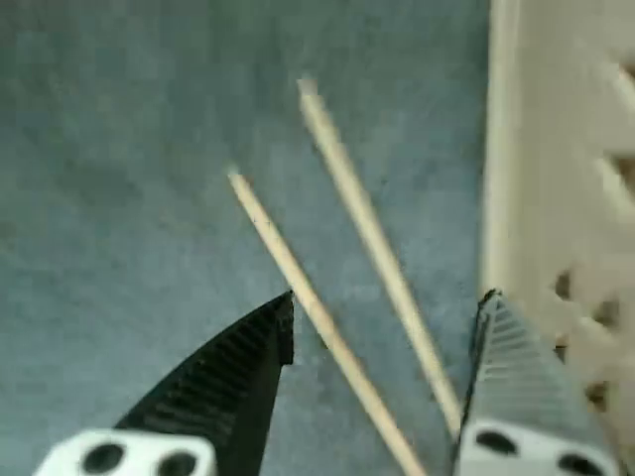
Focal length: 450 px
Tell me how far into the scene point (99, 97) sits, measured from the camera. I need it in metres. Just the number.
0.128
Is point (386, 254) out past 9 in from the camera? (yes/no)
No
